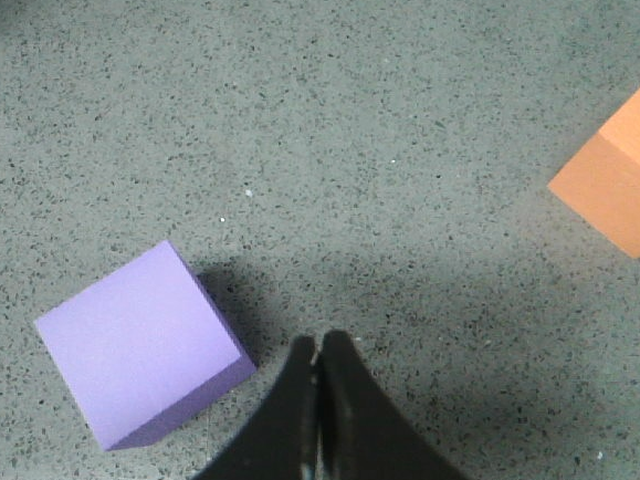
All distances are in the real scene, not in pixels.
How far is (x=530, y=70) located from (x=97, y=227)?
0.27m

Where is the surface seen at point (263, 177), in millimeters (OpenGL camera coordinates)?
(-32, 35, -305)

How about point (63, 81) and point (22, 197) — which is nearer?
point (22, 197)

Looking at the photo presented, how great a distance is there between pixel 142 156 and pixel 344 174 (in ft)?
0.38

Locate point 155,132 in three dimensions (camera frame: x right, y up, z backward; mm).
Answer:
(-95, 62, -313)

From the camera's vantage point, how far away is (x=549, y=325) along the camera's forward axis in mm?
282

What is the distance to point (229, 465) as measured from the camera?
0.07 metres

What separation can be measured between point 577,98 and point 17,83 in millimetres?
331

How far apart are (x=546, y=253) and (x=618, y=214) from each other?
1.55 inches

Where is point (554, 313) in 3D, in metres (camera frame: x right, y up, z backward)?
(0.121, -0.038, -0.284)

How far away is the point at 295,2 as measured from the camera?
13.50 inches

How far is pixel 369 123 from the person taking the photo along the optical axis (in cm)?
31.7

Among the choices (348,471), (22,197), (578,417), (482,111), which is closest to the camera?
(348,471)

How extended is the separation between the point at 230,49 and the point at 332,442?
0.943 feet

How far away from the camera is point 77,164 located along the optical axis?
30.6 cm

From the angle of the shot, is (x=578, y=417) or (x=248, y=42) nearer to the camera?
(x=578, y=417)

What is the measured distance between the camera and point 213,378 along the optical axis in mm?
219

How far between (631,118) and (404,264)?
0.414 feet

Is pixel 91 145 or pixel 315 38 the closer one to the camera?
pixel 91 145

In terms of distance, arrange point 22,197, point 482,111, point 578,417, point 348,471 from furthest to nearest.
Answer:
point 482,111 → point 22,197 → point 578,417 → point 348,471

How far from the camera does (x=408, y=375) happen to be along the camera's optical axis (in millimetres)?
273

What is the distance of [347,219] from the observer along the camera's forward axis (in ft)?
0.98

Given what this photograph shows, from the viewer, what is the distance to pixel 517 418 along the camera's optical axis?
26.8 centimetres
